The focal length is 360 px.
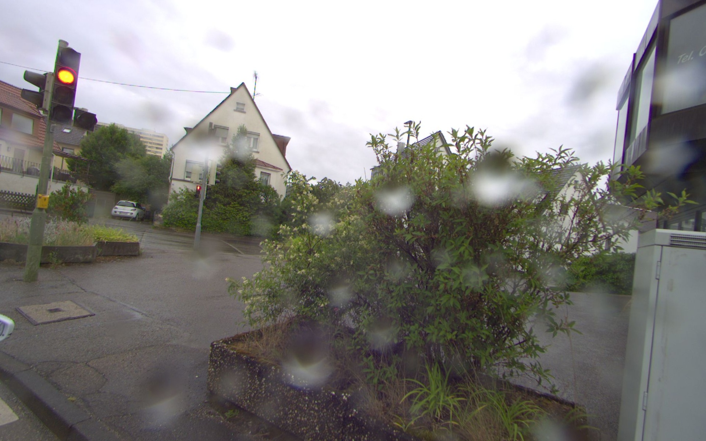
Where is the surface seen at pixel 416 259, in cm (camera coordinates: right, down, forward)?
(42, 19, 249)

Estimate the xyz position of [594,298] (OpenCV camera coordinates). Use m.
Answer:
(1.46, 0.40, 2.22)

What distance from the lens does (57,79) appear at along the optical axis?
528cm

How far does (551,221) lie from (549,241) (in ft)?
0.48

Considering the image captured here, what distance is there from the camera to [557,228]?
2419mm

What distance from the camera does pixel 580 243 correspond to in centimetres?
229

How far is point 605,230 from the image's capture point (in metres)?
2.07

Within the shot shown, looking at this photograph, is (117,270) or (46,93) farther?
(117,270)

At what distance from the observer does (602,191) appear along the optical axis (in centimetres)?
207

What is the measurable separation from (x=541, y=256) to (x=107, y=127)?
153 ft

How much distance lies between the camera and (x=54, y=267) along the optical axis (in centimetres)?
648

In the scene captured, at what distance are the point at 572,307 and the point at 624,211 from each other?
623 mm

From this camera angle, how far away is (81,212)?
8.01m

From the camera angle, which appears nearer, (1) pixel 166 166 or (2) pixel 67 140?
(1) pixel 166 166

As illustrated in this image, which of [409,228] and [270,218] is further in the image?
[270,218]

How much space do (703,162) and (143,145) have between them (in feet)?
146

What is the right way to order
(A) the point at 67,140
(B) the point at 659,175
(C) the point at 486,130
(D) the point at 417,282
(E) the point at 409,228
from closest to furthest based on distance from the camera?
(C) the point at 486,130 → (E) the point at 409,228 → (D) the point at 417,282 → (B) the point at 659,175 → (A) the point at 67,140

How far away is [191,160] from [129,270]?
2141 centimetres

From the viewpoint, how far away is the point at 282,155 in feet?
92.5

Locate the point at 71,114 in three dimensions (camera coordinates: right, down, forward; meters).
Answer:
(-4.18, -1.65, 5.36)

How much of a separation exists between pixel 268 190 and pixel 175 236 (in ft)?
23.7

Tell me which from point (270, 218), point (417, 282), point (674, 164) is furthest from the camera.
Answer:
point (270, 218)

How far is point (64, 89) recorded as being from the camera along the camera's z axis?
535 centimetres
